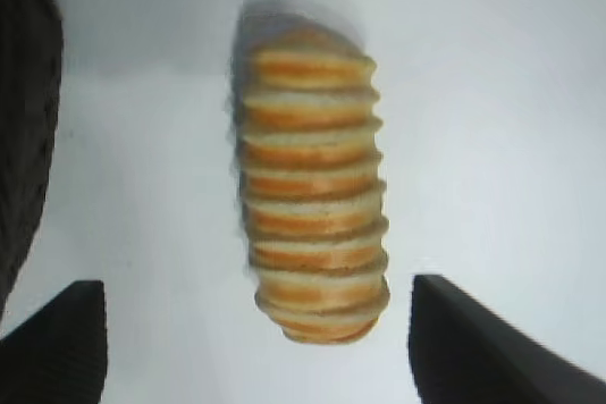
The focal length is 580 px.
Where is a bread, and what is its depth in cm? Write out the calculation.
Pixel: (311, 196)
Opposite edges: (300, 14), (322, 344)
Apparent size = √((322 − 300)² + (344 − 14)²) = 331 px
Physical size ≈ 14.1 cm
Depth = focal length × physical size / apparent size = 580 × 14.1 / 331 = 24.7 cm
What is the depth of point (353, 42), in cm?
25.2
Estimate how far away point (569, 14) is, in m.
0.248
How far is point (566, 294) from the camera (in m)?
0.287
